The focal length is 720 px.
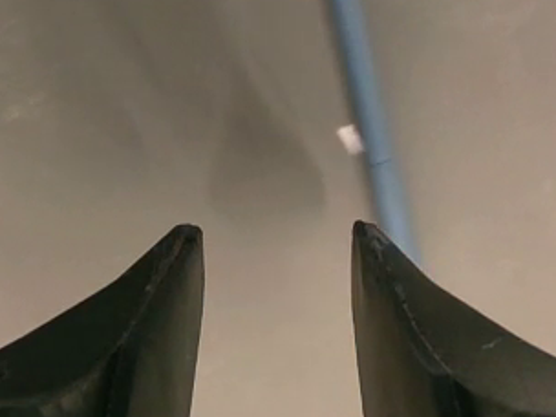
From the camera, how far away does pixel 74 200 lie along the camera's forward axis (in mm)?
160

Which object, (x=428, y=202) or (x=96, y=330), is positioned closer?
(x=96, y=330)

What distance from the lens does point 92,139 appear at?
0.15 m

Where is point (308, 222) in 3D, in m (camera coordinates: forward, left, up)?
(0.169, -0.007, -0.003)

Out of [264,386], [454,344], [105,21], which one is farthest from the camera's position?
[264,386]

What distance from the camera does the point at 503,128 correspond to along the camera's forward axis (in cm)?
16.0

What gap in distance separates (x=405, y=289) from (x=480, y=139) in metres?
0.07

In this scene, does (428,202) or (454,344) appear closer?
(454,344)

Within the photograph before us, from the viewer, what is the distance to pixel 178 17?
13.9cm

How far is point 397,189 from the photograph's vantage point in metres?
0.17

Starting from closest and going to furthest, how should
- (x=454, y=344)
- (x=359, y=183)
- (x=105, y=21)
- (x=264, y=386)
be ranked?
(x=454, y=344)
(x=105, y=21)
(x=359, y=183)
(x=264, y=386)

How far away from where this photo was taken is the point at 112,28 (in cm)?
13.9

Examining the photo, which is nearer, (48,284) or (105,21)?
(105,21)

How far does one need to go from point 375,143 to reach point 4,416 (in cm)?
12.3

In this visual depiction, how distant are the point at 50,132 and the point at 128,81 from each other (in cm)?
2.1

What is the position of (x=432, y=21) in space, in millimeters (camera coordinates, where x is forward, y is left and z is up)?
(144, -32, 38)

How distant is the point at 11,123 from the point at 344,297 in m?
0.09

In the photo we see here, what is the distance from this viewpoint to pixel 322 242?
0.567 feet

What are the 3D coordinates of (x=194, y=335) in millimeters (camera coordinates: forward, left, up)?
(137, 16, -24)

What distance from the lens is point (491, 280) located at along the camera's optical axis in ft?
0.60

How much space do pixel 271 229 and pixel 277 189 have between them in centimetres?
1.1

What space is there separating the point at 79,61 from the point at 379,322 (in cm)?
8.1

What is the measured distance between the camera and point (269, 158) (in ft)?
0.52
